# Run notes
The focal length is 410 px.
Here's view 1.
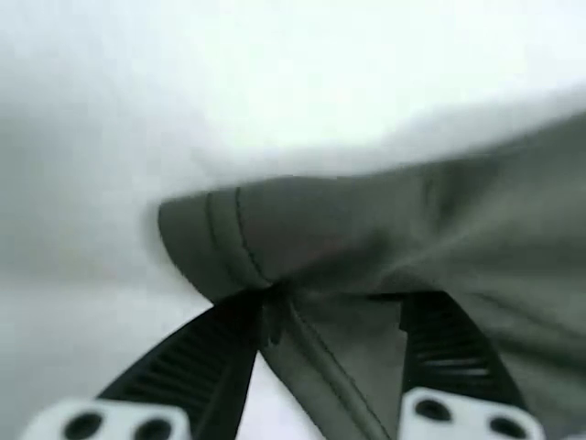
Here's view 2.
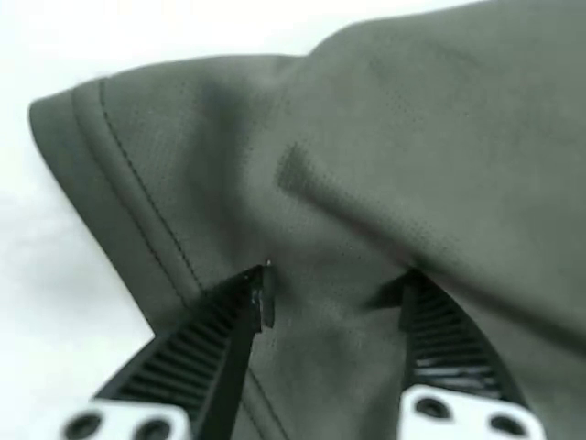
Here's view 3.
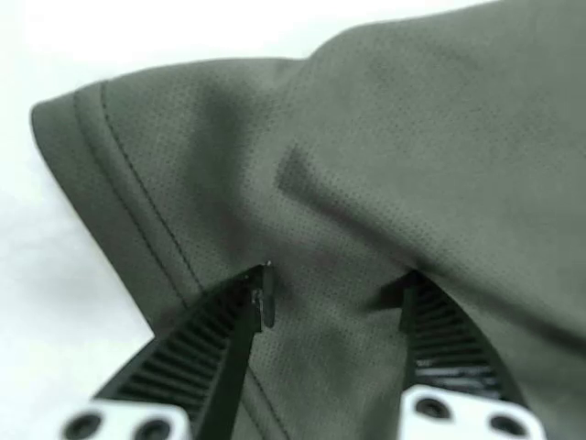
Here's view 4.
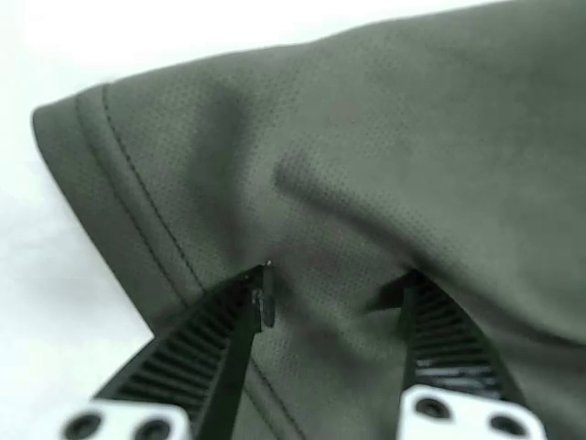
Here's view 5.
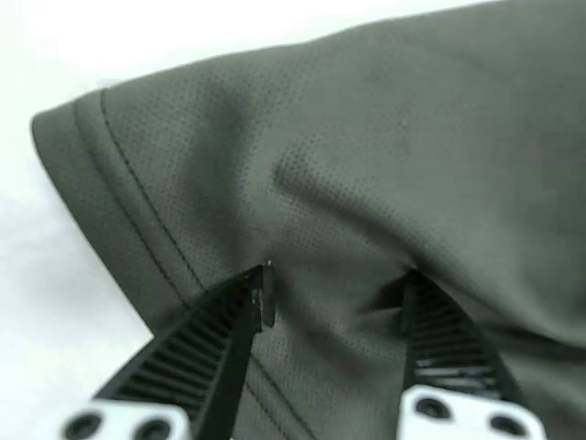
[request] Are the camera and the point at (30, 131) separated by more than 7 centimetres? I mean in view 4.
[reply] Yes.
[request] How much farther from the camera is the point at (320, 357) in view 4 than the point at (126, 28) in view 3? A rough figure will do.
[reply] 3 centimetres.
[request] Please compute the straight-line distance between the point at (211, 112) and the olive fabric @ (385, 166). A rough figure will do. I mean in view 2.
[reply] 5 centimetres.
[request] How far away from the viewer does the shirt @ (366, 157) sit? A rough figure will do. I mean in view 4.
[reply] 11 centimetres.
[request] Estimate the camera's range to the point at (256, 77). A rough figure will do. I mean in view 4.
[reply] 10 centimetres.
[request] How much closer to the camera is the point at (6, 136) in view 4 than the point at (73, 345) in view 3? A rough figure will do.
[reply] 2 centimetres.
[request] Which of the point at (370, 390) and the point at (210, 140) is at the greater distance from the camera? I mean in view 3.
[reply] The point at (370, 390).
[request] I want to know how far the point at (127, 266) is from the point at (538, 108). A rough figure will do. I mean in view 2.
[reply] 13 centimetres.
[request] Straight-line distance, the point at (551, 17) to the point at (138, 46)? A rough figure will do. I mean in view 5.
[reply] 11 centimetres.
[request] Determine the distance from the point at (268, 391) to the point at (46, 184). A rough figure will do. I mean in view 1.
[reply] 10 centimetres.
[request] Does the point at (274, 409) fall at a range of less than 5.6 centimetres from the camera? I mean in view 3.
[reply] No.
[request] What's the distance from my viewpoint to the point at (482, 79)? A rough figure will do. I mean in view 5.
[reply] 11 centimetres.
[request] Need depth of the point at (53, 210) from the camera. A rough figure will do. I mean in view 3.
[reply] 12 centimetres.
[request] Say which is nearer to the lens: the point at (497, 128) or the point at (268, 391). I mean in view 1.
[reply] The point at (497, 128).
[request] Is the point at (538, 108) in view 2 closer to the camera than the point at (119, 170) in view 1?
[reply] No.
